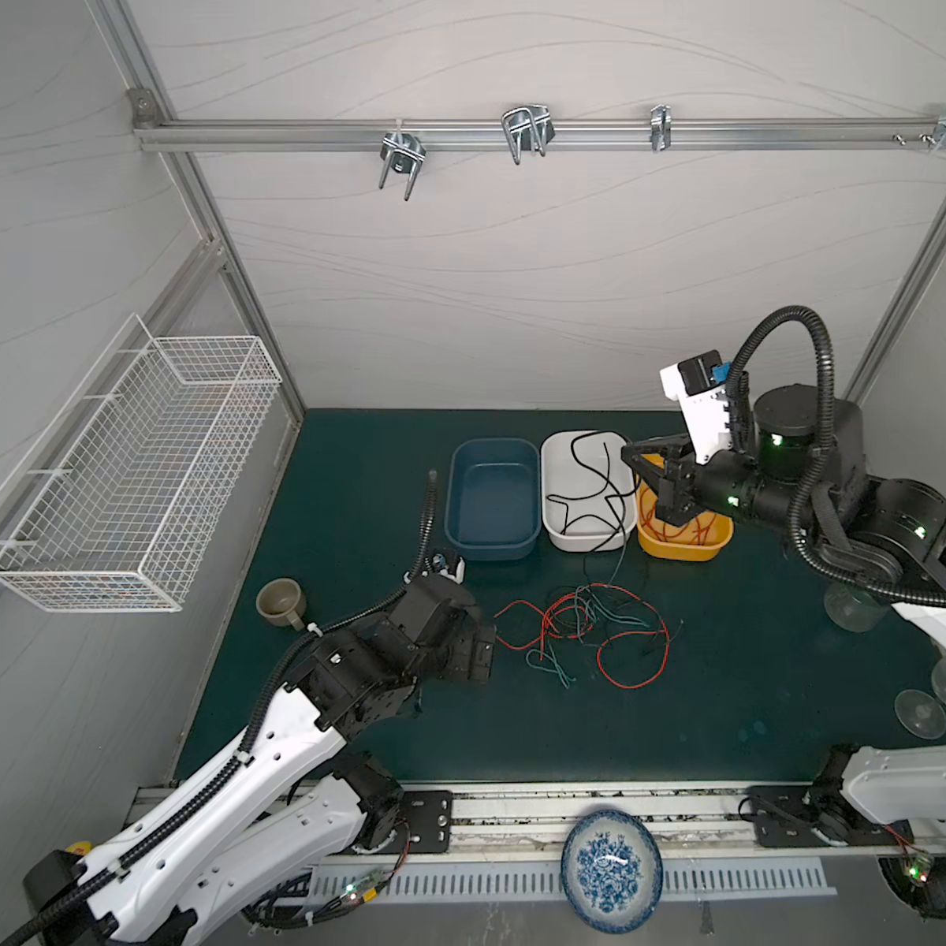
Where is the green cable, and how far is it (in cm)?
(582, 685), 86.8 cm
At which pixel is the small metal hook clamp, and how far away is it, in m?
(661, 135), 0.793 m
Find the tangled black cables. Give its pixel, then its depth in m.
(540, 693), 0.862 m
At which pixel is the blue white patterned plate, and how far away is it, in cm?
(612, 869), 71.0 cm
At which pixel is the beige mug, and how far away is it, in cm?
(280, 601), 93.0 cm
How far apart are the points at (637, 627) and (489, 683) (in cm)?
32.1
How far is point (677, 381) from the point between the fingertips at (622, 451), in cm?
11.4
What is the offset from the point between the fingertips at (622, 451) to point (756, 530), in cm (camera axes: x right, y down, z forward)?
9.6, 6.7, -12.0
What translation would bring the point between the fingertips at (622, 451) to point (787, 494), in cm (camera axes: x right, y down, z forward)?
10.2, 3.6, -16.7
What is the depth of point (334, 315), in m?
1.069
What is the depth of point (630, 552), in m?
1.008
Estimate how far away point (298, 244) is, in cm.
96.6
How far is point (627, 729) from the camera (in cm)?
83.3
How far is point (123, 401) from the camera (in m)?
0.715
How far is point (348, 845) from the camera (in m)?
0.635
